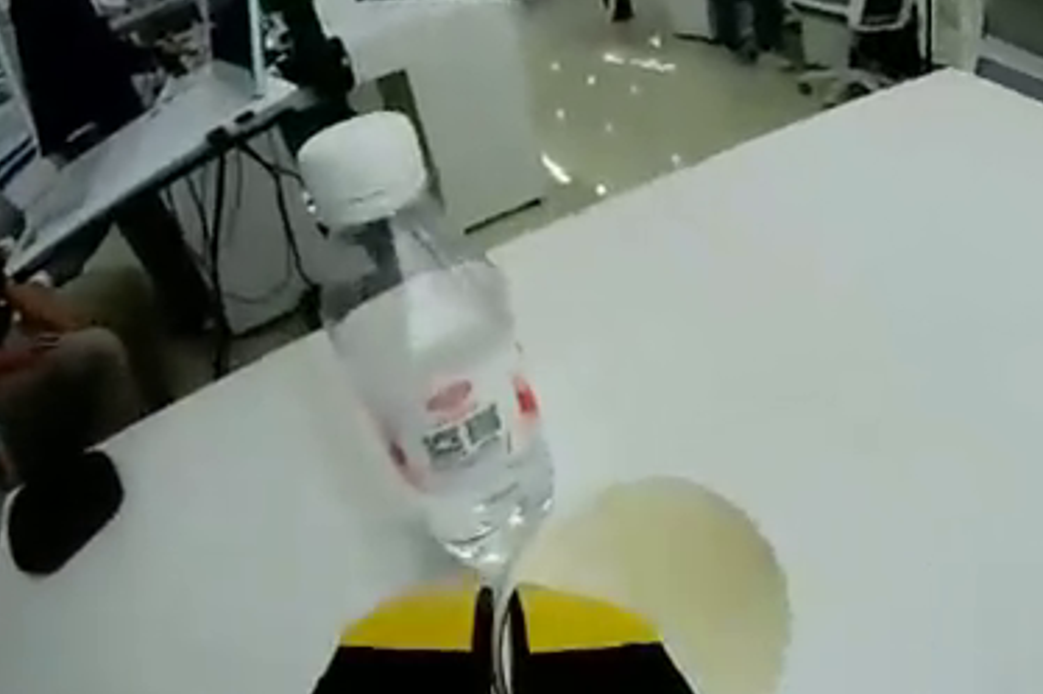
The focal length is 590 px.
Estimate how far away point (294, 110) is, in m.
0.408
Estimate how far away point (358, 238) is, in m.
0.148
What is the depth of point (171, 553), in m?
0.266
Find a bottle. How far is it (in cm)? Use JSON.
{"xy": [419, 324], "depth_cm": 15.9}
